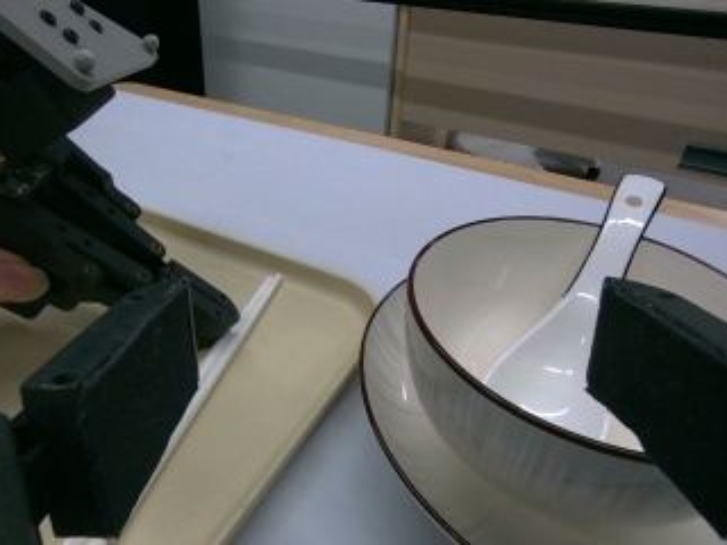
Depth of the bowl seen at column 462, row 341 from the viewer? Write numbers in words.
Nineteen centimetres.

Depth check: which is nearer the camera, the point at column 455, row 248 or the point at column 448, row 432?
The point at column 448, row 432.

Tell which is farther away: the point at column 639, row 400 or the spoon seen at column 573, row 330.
The spoon seen at column 573, row 330.

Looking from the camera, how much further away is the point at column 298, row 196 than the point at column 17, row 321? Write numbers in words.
Fourteen centimetres.

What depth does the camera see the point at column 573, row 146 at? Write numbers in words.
One hundred thirty-one centimetres.

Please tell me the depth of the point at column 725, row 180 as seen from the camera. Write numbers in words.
One hundred seventeen centimetres.

